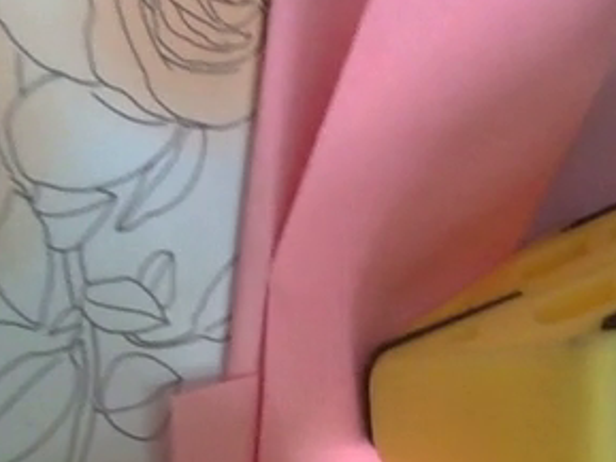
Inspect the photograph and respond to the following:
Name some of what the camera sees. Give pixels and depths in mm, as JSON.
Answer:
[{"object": "paper", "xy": [438, 92], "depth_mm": 107}]

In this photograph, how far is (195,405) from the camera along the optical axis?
0.093 metres

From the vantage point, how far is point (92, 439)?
0.086m

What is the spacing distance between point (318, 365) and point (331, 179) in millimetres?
23

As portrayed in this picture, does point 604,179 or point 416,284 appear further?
point 604,179

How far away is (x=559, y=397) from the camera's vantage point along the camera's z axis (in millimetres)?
80

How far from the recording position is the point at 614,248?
0.101m

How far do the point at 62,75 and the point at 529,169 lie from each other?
6.8cm

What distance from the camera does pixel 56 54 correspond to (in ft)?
0.266

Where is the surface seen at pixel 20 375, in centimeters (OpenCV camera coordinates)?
(-2.7, 1.4, 8.1)

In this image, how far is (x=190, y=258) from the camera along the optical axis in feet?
0.300

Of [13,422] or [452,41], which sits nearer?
[13,422]

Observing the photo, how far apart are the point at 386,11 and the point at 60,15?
0.039 m

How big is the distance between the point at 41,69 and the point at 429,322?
5.6cm

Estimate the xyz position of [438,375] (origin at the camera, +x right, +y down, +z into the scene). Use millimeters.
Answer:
(15, 17, 94)

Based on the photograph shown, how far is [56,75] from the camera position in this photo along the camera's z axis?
0.267ft

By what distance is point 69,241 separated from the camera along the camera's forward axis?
83mm

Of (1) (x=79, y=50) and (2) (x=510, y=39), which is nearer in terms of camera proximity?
(1) (x=79, y=50)
